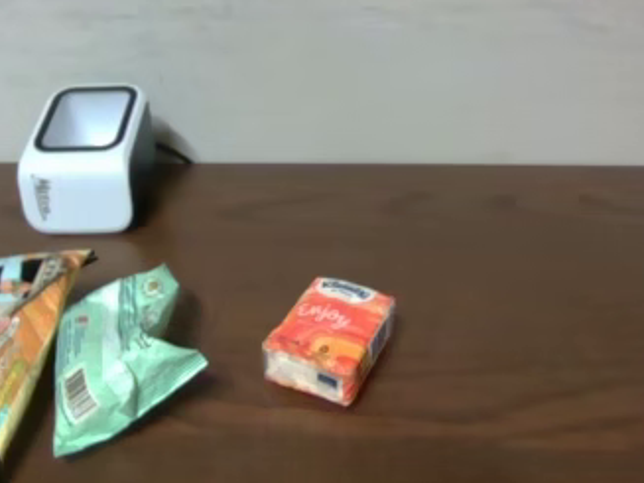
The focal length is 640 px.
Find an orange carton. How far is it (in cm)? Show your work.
Position in the image: (323, 345)
Edges: (281, 322), (378, 354)
Apparent size = sqrt((378 - 281)^2 + (354 - 322)^2) = 102 px
Physical size: about 5.5 cm
Distance = focal length * physical size / apparent size = 640 * 5.5 / 102 = 34.5 cm
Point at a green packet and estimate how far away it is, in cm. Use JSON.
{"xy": [123, 367], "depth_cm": 31.1}
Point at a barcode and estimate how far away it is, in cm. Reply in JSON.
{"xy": [79, 403], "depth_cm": 30.9}
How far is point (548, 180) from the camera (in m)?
0.564
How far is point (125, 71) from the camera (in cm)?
58.5
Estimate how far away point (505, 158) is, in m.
0.597
